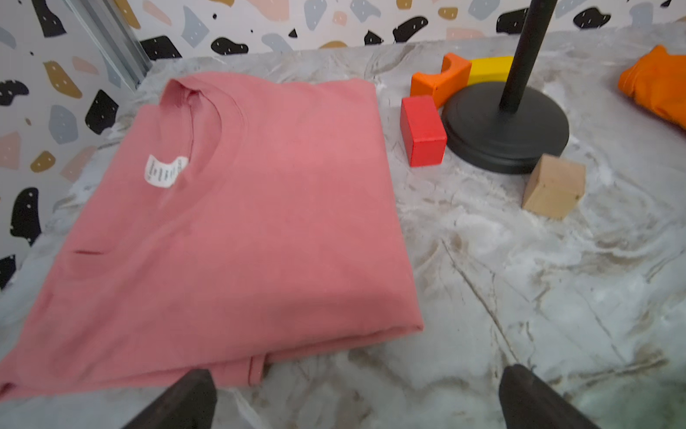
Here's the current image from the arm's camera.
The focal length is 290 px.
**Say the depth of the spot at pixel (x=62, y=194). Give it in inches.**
The camera is 12.5 in from the spot at pixel (x=62, y=194).

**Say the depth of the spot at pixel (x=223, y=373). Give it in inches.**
Close to 6.4 in.

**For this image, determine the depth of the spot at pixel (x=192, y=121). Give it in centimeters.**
About 28.2 cm.

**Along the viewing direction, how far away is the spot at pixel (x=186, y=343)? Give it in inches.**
Estimated at 6.4 in.

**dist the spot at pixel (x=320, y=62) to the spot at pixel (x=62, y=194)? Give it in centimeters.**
It's about 30.6 cm.

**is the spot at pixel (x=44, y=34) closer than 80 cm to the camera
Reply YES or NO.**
YES.

